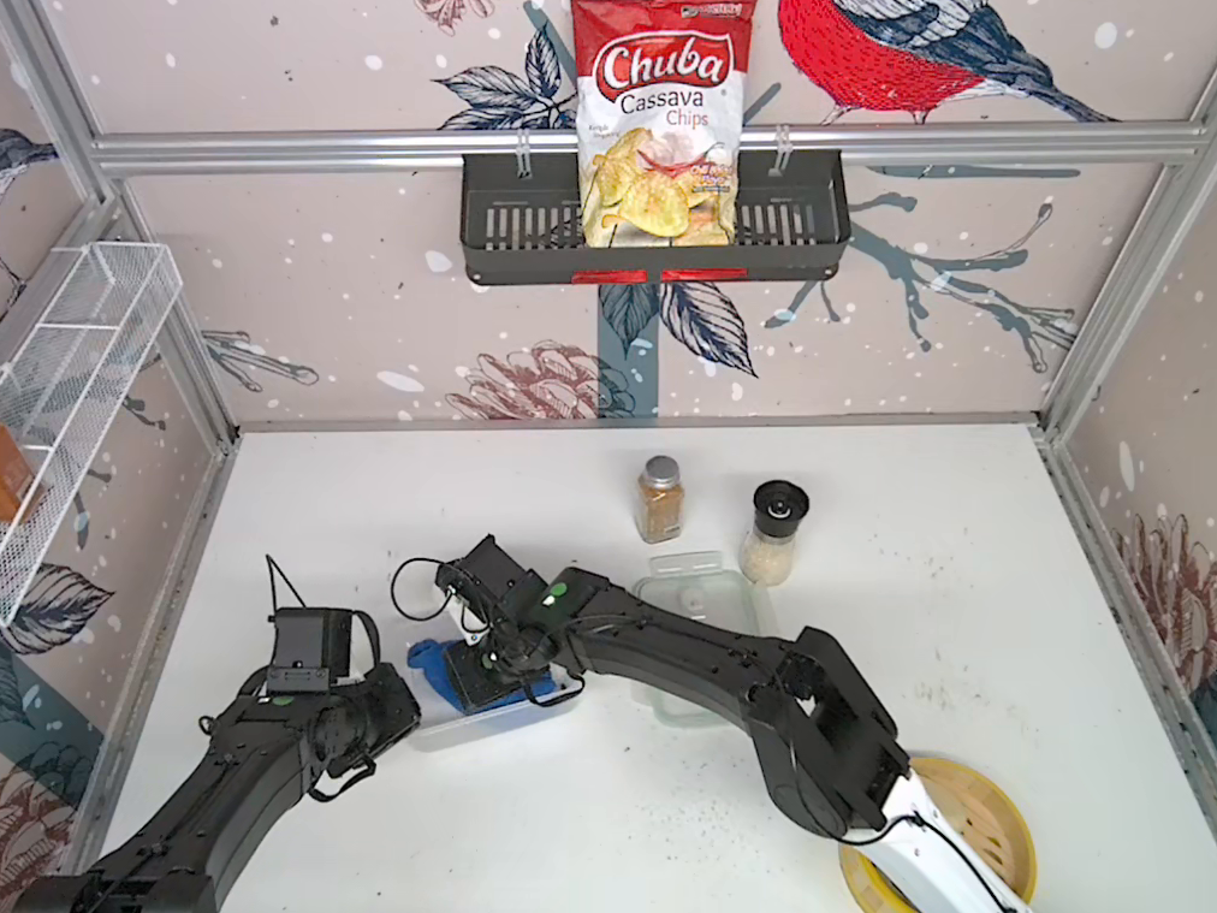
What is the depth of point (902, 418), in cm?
126.7
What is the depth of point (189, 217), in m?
1.023
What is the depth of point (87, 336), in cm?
89.1
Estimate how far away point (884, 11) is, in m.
0.883
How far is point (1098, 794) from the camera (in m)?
0.893
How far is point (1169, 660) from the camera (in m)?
1.037
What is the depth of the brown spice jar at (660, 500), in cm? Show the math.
Edges: (660, 456), (660, 545)
Physical size ≈ 11.1 cm
Size in the image = 545 − 456 = 89 px
Focal length ≈ 870 px
Depth = focal length × physical size ÷ size in the image = 870 × 11.1 ÷ 89 = 108.5 cm
